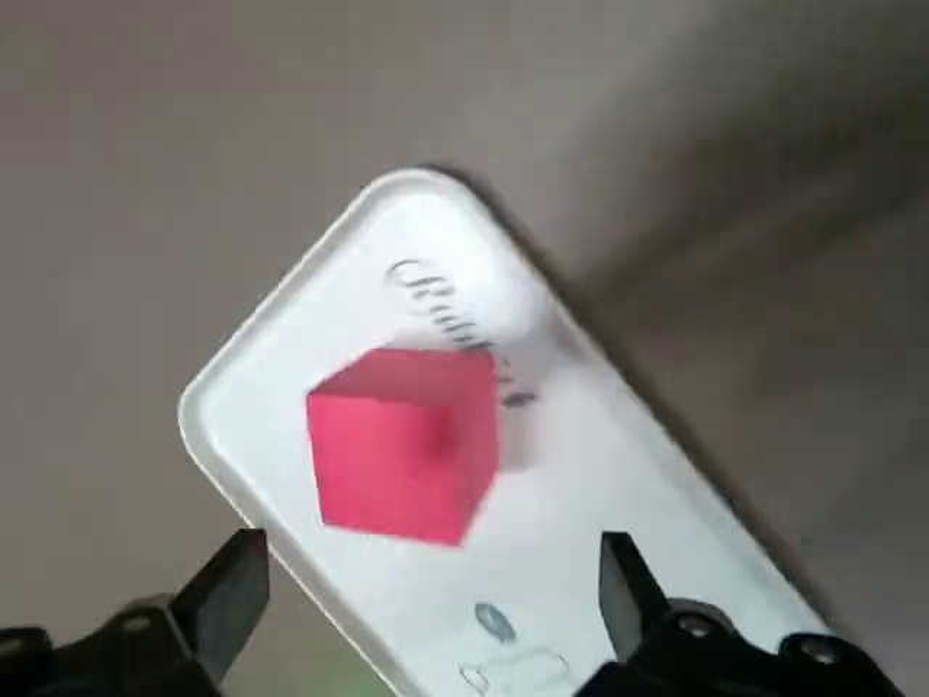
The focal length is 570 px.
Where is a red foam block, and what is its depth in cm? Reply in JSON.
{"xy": [401, 421], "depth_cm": 20.4}
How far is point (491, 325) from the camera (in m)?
0.244
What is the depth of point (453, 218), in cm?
23.4
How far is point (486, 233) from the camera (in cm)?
23.1
